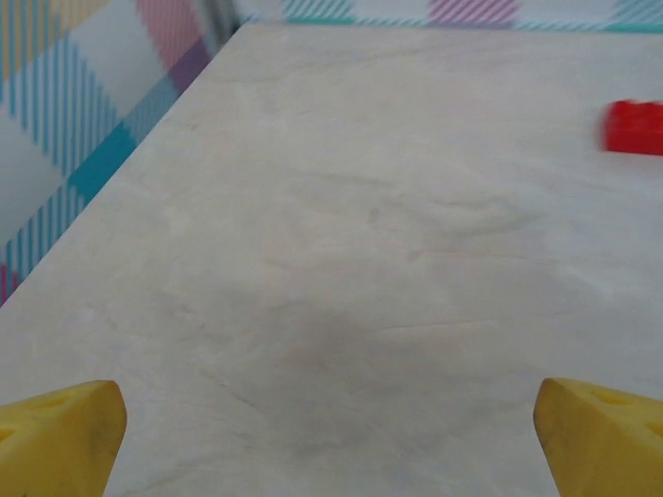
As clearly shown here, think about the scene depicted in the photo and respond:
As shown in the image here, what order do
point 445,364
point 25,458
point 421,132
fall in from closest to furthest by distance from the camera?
point 25,458 → point 445,364 → point 421,132

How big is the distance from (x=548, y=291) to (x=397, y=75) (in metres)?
0.243

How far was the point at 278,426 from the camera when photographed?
0.202 meters

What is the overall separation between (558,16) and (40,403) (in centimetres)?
51.3

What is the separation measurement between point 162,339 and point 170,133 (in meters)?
0.204

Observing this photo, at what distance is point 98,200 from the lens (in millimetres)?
320

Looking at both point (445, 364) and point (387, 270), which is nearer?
point (445, 364)

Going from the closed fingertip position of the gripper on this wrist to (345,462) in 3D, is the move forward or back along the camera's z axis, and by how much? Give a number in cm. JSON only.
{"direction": "forward", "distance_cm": 9.6}

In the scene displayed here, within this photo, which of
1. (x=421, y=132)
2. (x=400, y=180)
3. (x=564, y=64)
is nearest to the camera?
(x=400, y=180)

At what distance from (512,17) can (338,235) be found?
33.4 centimetres

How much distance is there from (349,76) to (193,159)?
0.166 m

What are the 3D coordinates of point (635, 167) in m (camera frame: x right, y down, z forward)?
(0.209, -0.056, 0.272)

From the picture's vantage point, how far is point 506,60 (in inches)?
14.40

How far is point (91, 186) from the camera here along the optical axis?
391 millimetres

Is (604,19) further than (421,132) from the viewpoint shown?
Yes

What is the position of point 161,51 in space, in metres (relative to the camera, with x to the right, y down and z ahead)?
(-0.182, -0.220, 0.446)

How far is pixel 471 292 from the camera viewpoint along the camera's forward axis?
0.232 meters

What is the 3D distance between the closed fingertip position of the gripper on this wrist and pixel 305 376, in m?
0.127

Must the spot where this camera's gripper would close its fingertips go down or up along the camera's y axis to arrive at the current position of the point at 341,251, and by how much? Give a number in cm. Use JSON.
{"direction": "up", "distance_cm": 3.4}

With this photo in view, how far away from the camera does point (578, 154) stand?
0.285 m

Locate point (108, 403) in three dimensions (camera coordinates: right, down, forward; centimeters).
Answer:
(-4.8, 3.4, 8.9)

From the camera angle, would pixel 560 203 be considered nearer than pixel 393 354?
No

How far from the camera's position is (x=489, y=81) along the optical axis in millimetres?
350

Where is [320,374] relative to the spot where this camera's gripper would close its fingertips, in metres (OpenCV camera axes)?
(-0.003, 0.031, 0.122)

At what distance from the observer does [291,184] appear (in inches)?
11.94

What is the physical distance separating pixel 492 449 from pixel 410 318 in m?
0.074

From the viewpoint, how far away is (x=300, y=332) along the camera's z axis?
231 mm
